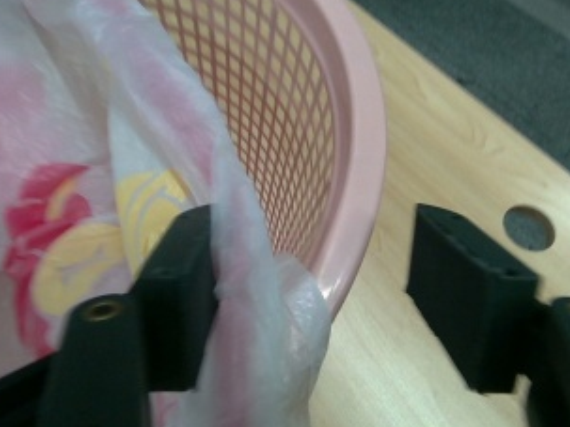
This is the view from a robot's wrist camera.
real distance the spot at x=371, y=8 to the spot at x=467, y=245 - 61 in
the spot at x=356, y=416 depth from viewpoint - 13 in
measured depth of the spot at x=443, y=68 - 51 in
